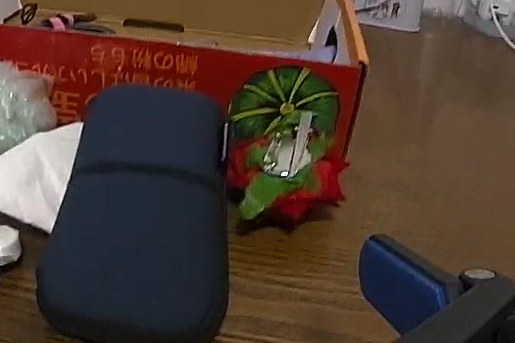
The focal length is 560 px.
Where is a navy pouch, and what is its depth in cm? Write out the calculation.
Pixel: (139, 218)
Edges: (61, 205), (227, 231)
Size in pixels = sqrt((227 - 61)**2 + (231 - 205)**2) = 168 px
Real size ~ 6.9 cm
Depth = focal length * real size / size in pixels = 560 * 6.9 / 168 = 23.0 cm
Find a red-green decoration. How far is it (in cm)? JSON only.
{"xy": [285, 159], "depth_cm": 26.5}
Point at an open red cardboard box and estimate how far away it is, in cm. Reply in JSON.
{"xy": [61, 77], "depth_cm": 30.9}
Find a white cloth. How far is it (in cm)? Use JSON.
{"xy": [35, 177], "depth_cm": 25.0}
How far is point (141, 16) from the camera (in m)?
0.52
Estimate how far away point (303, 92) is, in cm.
28.6
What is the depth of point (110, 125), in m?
0.26
